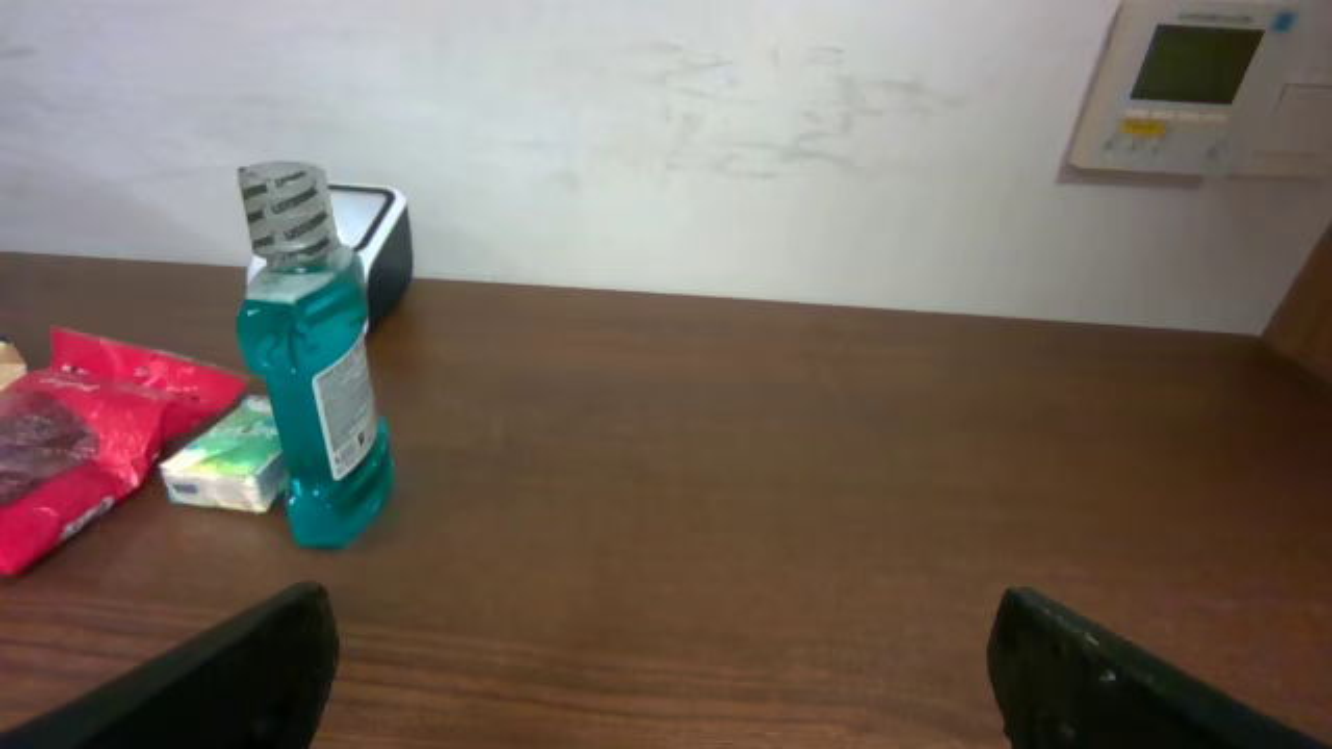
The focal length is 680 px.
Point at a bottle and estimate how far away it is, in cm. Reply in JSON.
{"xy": [302, 323], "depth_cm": 27.3}
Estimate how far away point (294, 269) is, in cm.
27.6
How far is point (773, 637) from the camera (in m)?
0.300
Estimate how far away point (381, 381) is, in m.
0.468
